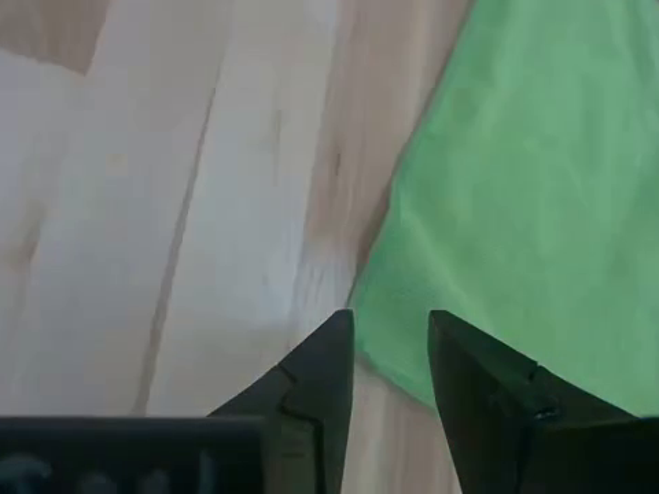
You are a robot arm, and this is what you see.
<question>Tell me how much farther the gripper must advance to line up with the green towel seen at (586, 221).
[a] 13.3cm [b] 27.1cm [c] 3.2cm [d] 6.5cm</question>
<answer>a</answer>
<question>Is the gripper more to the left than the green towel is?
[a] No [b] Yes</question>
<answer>b</answer>
